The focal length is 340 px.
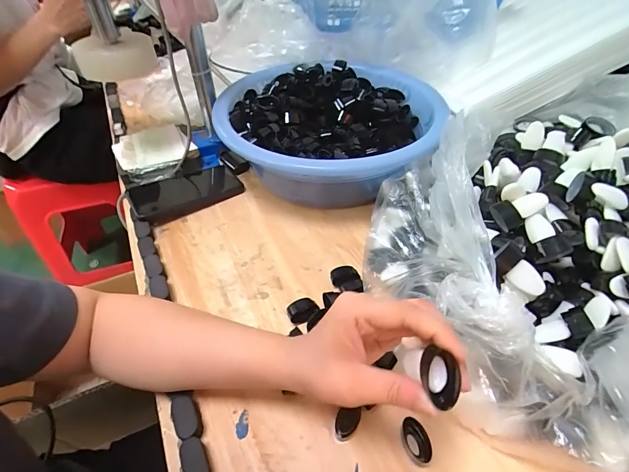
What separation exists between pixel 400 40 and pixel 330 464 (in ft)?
2.316

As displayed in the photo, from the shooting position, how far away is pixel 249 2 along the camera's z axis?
3.722 feet

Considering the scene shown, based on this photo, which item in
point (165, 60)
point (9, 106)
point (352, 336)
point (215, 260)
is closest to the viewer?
point (352, 336)

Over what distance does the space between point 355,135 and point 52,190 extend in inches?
31.39

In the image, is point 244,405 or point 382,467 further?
point 244,405

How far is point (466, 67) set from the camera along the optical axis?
0.650 meters

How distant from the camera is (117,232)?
144.3 centimetres

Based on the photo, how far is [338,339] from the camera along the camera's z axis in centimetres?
22.5

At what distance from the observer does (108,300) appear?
319 mm

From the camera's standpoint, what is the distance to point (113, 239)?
144.7 cm

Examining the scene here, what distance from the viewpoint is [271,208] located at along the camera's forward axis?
0.530m

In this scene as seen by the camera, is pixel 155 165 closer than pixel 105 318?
No

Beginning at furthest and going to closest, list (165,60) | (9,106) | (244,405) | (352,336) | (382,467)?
(165,60) → (9,106) → (244,405) → (382,467) → (352,336)

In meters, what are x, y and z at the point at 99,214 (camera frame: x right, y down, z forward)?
(-0.873, -0.087, 1.382)

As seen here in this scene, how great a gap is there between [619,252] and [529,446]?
18.7cm

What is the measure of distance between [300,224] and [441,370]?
1.072 feet

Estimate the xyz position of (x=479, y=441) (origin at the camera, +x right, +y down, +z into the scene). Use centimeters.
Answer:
(14.1, 17.5, 29.2)

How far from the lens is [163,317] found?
30.4 cm

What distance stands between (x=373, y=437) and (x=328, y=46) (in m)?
0.696

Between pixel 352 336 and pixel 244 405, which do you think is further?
pixel 244 405

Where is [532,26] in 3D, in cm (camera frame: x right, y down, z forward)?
(41.4, -39.7, 64.9)

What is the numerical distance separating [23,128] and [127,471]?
74.1cm

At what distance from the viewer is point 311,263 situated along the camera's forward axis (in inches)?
17.30
